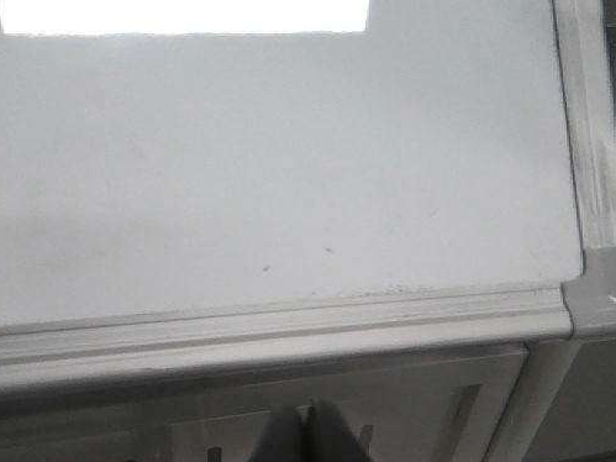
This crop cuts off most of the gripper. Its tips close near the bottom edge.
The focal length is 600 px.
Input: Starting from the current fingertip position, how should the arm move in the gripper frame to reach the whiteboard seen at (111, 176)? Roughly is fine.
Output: I'd say 6 cm left, 4 cm up and 9 cm forward.
